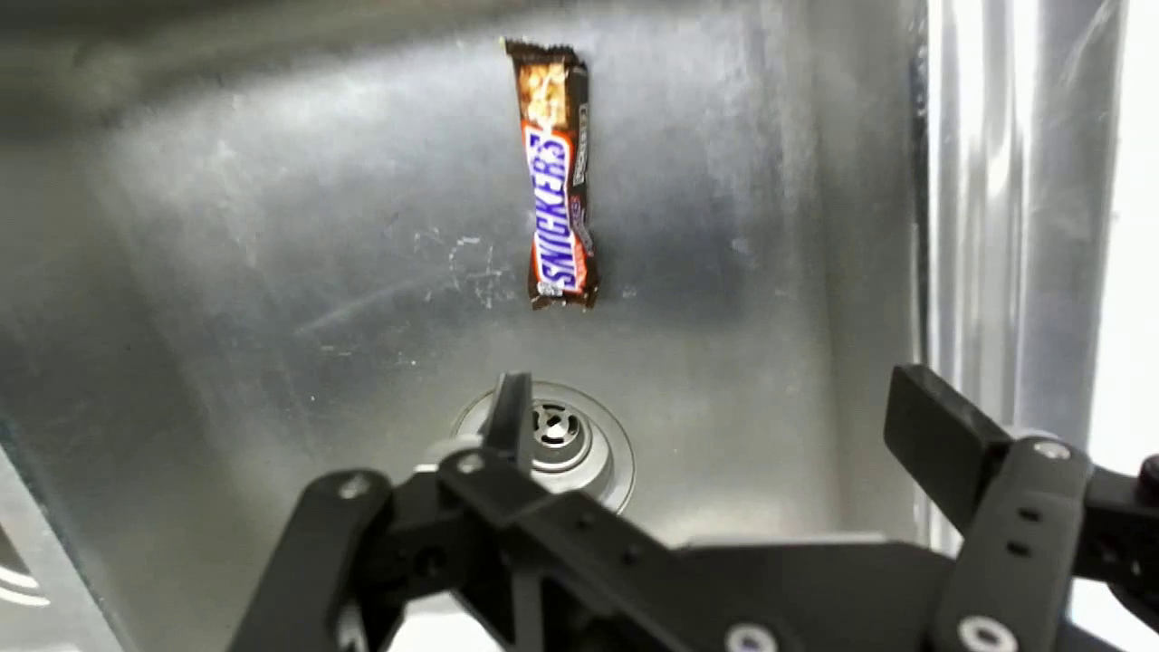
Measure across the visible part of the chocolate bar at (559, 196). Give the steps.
Actual span ≈ 12.4 cm
Edges: (544, 46), (571, 301)
Span in pixels = √((571 - 544)² + (301 - 46)²) = 256 px
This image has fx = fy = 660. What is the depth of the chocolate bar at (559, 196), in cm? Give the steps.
Depth = focal length · actual span / span in pixels = 660 · 12.4 / 256 = 32.0 cm
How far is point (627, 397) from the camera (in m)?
0.385
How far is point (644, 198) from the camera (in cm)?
33.8
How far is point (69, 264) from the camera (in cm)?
31.0
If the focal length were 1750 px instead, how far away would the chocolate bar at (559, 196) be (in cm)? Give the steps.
Depth = focal length · actual span / span in pixels = 1750 · 12.4 / 256 = 84.8 cm
